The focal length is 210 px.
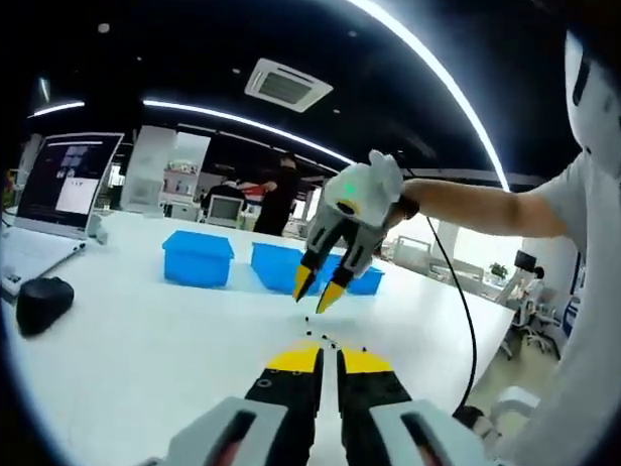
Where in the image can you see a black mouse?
(43, 299)

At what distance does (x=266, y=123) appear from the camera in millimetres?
3609

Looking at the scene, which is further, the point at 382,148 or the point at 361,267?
the point at 382,148

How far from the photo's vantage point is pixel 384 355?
208 millimetres

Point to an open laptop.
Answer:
(61,186)

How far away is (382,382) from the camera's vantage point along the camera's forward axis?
64 mm

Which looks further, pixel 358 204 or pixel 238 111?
pixel 238 111

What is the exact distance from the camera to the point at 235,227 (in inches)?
107.54

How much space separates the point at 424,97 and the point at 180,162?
13.109 ft

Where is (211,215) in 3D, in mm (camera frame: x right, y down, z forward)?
(-1281, -247, 2531)

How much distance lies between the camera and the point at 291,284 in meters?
0.37

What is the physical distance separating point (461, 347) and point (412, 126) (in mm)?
3198

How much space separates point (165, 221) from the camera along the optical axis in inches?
32.45

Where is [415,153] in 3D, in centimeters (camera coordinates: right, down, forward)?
(191.1, -151.0, 340.3)

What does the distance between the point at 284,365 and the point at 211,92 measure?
3743 millimetres

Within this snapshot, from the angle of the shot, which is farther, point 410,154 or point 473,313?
point 410,154

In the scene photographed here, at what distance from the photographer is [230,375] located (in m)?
0.13

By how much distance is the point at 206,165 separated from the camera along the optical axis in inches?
181.04

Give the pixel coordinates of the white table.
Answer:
(137, 344)

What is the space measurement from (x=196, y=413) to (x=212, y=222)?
2758 millimetres
